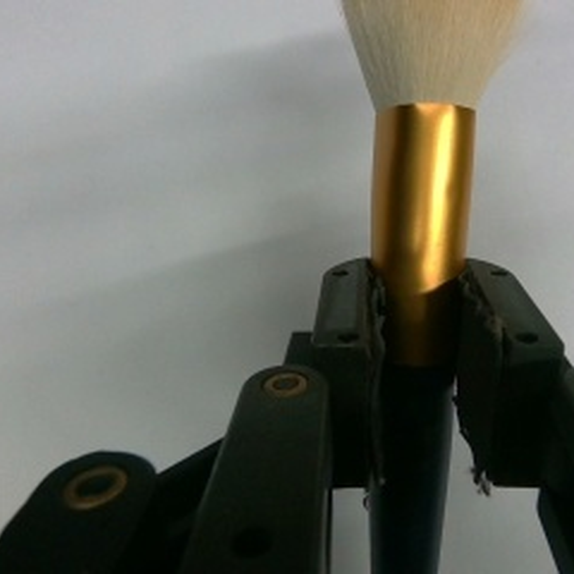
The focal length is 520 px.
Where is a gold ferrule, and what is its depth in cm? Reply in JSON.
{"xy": [424, 144], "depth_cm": 7.7}
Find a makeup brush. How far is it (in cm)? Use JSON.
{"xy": [431, 41], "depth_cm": 7.2}
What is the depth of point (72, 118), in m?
0.16
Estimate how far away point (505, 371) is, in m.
0.07
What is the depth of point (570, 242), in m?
0.16
